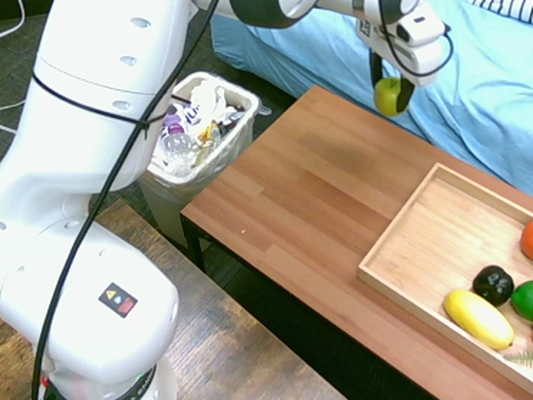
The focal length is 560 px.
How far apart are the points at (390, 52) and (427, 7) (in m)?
0.104
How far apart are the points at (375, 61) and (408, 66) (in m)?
0.118
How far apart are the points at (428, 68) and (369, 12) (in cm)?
16.1
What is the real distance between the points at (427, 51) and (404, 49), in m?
0.053
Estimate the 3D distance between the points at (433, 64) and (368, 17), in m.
0.152
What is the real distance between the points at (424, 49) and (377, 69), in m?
0.171
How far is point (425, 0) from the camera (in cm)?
91.0
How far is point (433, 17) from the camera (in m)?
0.904
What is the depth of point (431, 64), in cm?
90.7
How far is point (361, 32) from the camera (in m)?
1.054
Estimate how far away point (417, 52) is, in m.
0.894
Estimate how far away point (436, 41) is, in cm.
90.5
